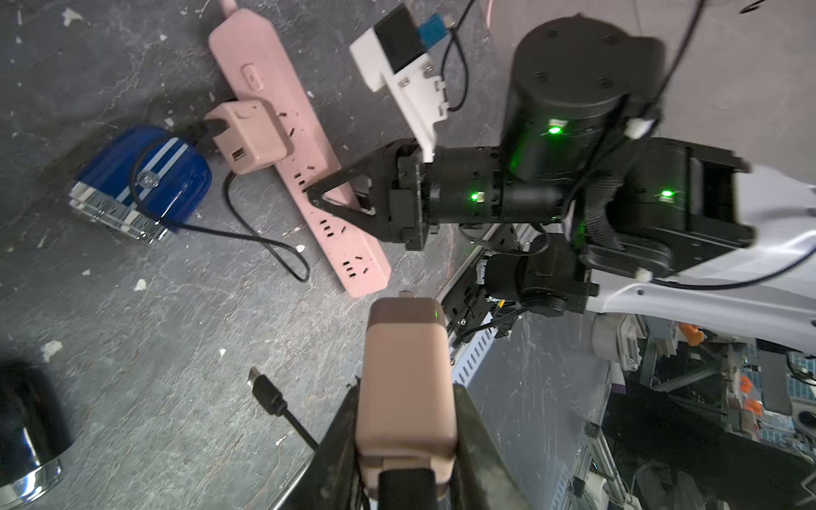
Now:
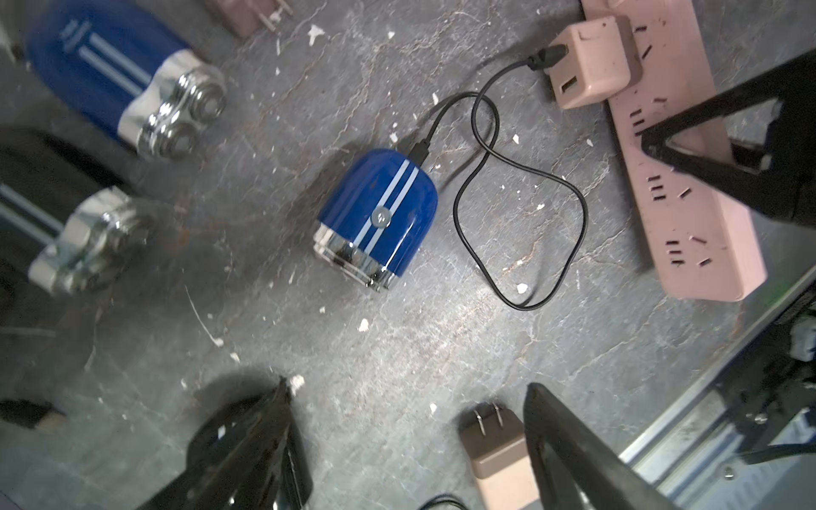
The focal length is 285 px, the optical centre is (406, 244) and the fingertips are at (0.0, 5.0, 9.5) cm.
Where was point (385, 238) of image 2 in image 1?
[154, 197]
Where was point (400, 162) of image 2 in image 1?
[169, 137]
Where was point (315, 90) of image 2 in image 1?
[71, 67]
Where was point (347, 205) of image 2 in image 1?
[110, 166]
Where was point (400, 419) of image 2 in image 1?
[187, 367]
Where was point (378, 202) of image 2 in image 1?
[145, 166]
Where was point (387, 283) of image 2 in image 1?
[161, 235]
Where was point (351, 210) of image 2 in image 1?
[115, 171]
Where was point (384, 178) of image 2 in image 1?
[152, 148]
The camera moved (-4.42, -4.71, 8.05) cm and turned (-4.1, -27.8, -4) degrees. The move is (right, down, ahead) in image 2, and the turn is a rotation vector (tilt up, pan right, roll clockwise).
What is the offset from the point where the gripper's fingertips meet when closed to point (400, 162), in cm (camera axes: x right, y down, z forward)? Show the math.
In image 1: (169, 137)
Lens distortion: small
With the camera's turn undone = (169, 137) rotated by (4.1, 27.8, 4) degrees = (349, 130)
Shift in x = 349 - 400 = -51 px
Pixels from centre = 349 - 406 = -57 px
Depth = (focal length * move right - pixels from centre * move ahead) / shift = (285 * (-4.42) - (-57) * 8.05) / (-51) = (-1259.7 - (-458.85)) / (-51) = -800.85 / (-51) = 15.7 cm
Right of the camera ~ -0.3 cm
Down from the camera ~ -4.2 cm
Offset = (right, down, depth) - fingertips = (-0.3, -4.2, 15.7) - (0.0, 5.0, 9.5) = (-0.3, -9.2, 6.2) cm
If I closed now, would that point be between the fingertips? no
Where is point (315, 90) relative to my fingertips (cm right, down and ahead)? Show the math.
In image 1: (71, 67)
Lens distortion: small
With the camera's turn undone = (71, 67) rotated by (4.1, 27.8, 4) degrees = (294, 84)
Shift in x = 294 - 315 = -21 px
Pixels from centre = 294 - 406 = -112 px
Depth = (focal length * move right - pixels from centre * move ahead) / shift = (285 * (-4.42) - (-112) * 8.05) / (-21) = (-1259.7 - (-901.6)) / (-21) = -358.1 / (-21) = 17.1 cm
Right of the camera ~ -5.4 cm
Down from the camera ~ -8.7 cm
Offset = (right, down, depth) - fingertips = (-5.4, -8.7, 17.1) - (0.0, 5.0, 9.5) = (-5.4, -13.7, 7.6) cm
If I closed now, would that point be between the fingertips? no
